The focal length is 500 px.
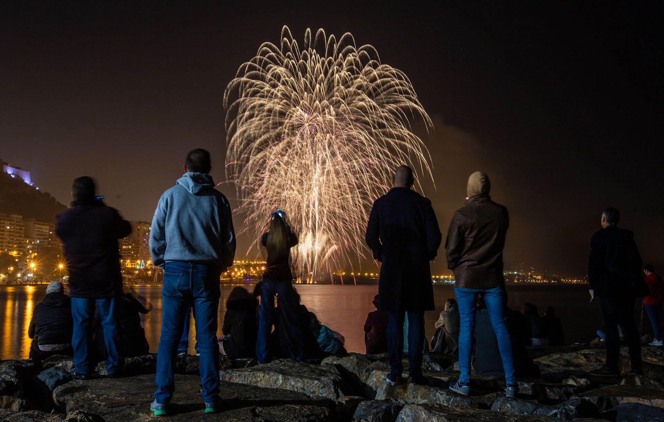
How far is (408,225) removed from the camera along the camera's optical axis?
459 cm

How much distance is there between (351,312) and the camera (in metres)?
38.0

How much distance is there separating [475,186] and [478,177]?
0.10 metres

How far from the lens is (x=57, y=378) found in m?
5.02

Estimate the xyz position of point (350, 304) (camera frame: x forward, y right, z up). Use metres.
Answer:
(49.41, 1.81, -9.36)

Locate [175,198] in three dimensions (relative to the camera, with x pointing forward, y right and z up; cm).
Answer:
(381, -120, 10)

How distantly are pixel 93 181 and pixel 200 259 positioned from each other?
208cm

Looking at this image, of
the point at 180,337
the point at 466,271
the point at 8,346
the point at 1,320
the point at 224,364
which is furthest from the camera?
the point at 1,320

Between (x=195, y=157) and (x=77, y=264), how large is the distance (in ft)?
6.40

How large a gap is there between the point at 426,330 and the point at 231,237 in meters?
24.1

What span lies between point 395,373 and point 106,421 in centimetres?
243

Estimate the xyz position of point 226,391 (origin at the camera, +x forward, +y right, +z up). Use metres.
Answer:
(4.41, -0.94, -1.61)

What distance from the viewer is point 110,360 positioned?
5012 mm

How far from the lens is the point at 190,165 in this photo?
3.95 meters

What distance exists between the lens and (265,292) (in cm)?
614

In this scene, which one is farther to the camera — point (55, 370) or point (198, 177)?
point (55, 370)

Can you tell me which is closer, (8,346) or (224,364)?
(224,364)

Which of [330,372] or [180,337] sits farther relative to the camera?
[330,372]

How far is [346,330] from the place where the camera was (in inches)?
923

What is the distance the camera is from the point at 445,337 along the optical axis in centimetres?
845

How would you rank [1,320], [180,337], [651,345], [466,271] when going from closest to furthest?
[180,337]
[466,271]
[651,345]
[1,320]

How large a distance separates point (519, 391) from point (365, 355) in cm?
253

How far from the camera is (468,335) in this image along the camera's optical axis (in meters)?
4.43
